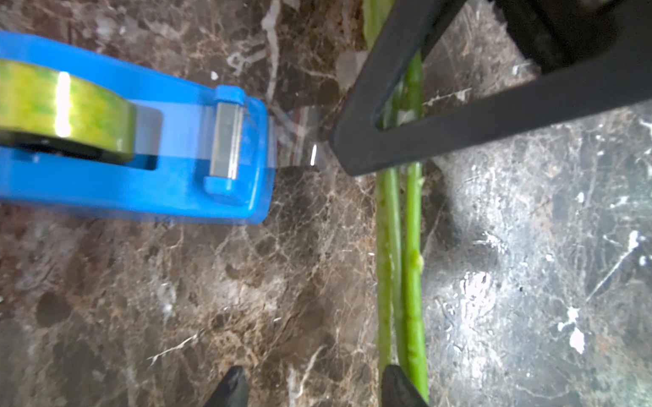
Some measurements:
What's the depth to the stems at (409,298)? Report lengths in meters. Just the number.
0.092
What's the depth to the yellowish roll at (45,105)? Report lengths in meters. Just the number.
0.083
What's the depth to the dispenser at (184,184)? Report lengths in meters. Just the number.
0.110
What's the depth to the spot at (265,38)? Report lengths in meters. Just the number.
0.150
What's the depth to the spot at (130,188)? Report lengths in meters. Just the number.
0.104
What's the depth to the spot at (146,351)? Report lengths in meters. Just the number.
0.131
